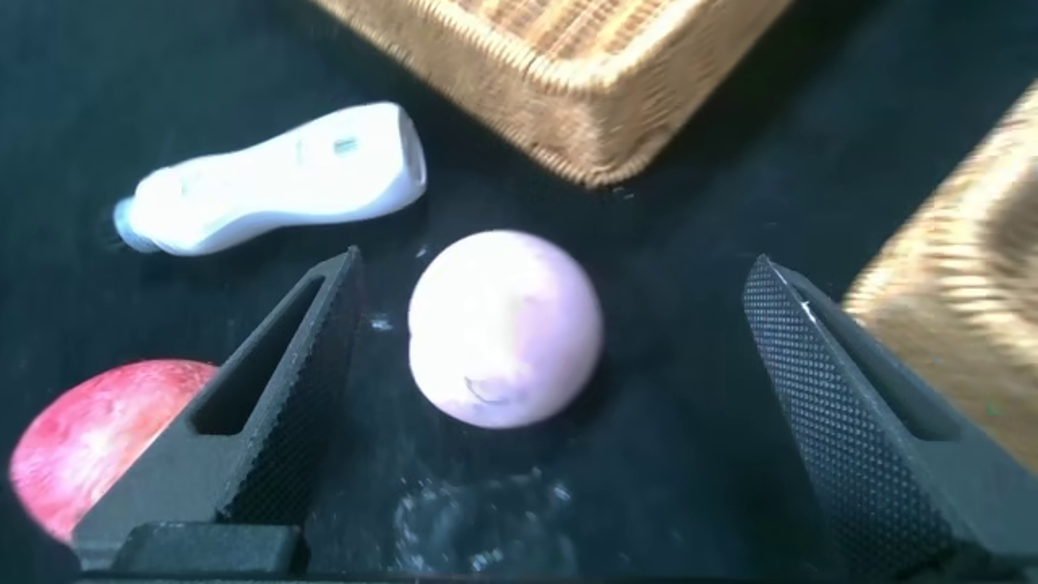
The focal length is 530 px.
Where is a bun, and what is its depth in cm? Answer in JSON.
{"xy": [505, 330], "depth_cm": 15.6}
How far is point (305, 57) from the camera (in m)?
0.282
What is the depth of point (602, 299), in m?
0.209
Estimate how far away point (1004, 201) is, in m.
0.123
